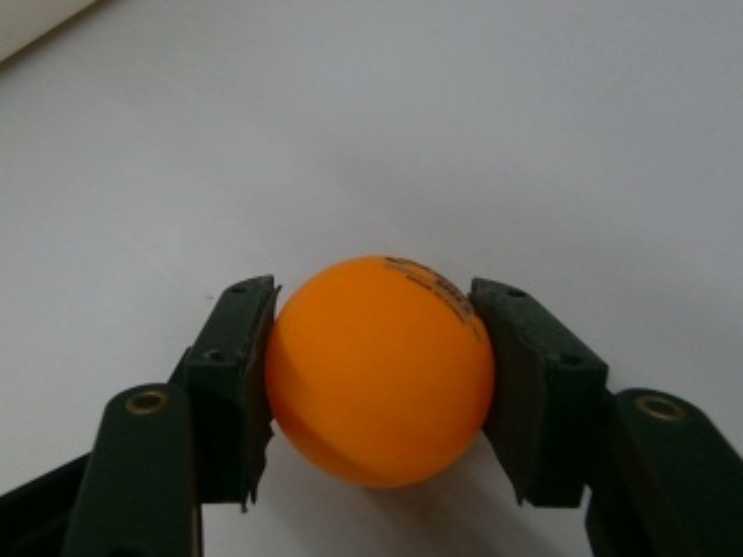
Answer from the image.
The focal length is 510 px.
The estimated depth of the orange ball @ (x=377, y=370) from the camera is 6.7 cm.
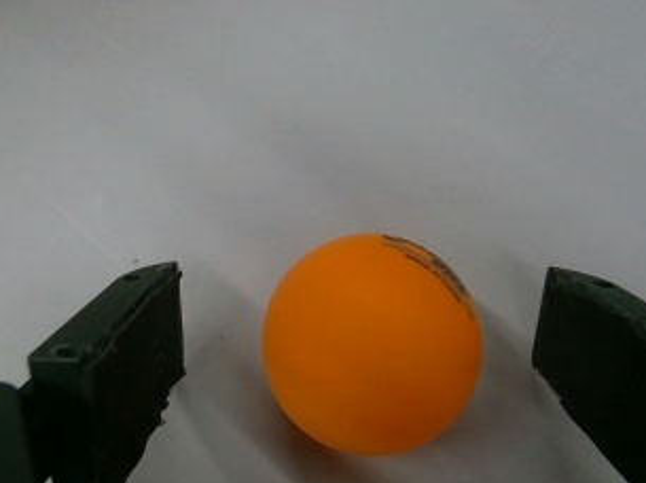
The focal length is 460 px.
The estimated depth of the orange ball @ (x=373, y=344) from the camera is 7.2 cm.
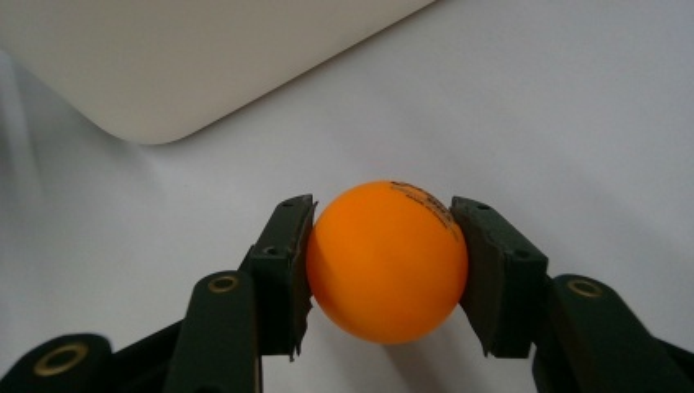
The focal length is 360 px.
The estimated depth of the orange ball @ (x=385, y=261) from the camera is 6.6 cm.
